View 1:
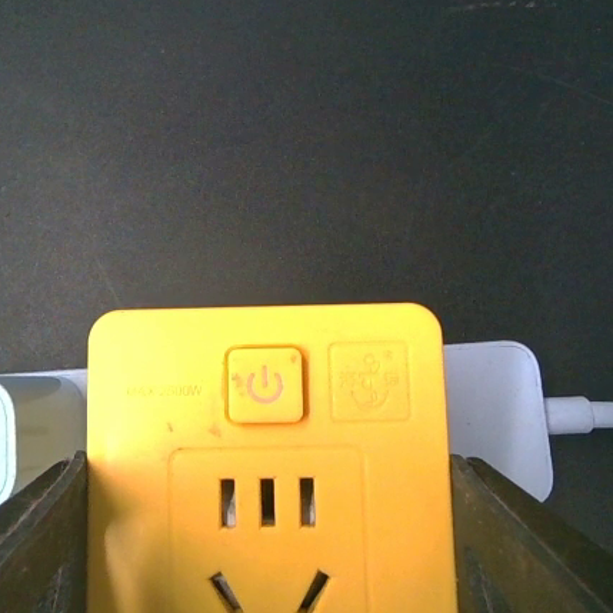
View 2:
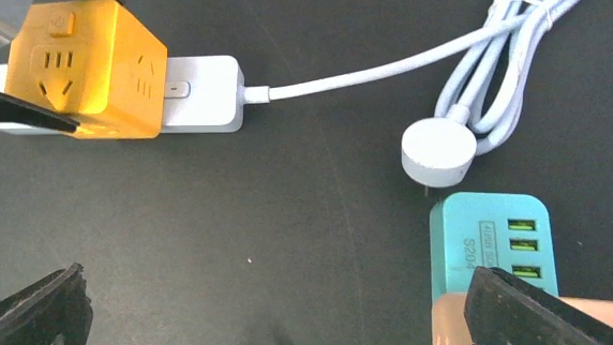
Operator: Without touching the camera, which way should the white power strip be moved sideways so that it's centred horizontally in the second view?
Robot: Right.
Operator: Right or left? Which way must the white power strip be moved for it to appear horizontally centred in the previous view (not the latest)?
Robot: Left.
